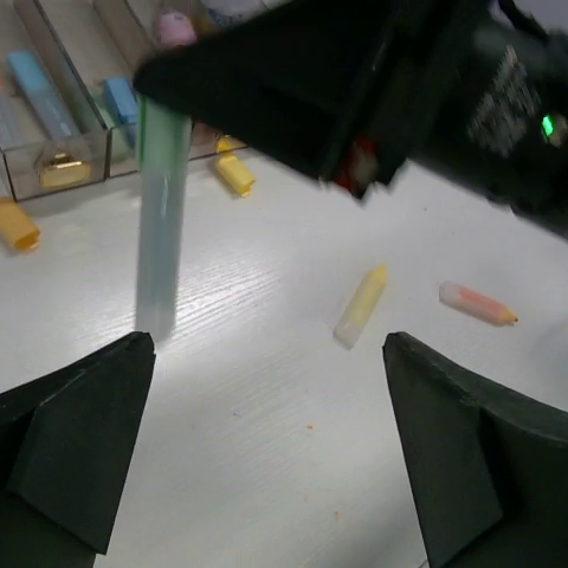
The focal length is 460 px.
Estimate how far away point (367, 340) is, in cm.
44.6
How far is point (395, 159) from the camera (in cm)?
14.9
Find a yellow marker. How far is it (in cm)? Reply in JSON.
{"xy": [357, 312], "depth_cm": 44.9}
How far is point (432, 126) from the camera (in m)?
0.154
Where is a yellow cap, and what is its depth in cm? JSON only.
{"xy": [231, 170], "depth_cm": 45.3}
